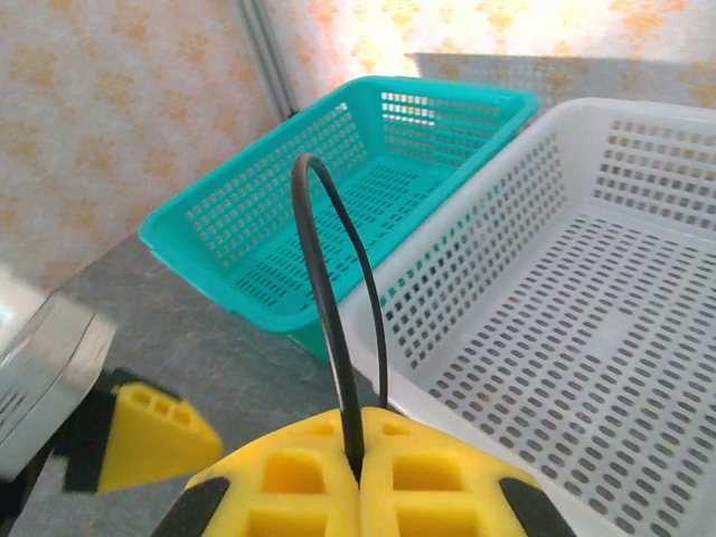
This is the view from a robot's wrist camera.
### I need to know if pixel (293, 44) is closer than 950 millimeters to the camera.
Yes.

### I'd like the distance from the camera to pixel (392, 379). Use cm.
Pixel (392, 379) sits 24.9 centimeters from the camera.

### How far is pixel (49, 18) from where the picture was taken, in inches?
The distance between the lens and pixel (49, 18) is 21.2 inches.

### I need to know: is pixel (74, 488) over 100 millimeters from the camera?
Yes.

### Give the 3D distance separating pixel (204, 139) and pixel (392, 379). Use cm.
A straight line from pixel (204, 139) to pixel (392, 379) would be 63.8 centimeters long.

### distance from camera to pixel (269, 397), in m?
The depth of pixel (269, 397) is 0.383 meters.

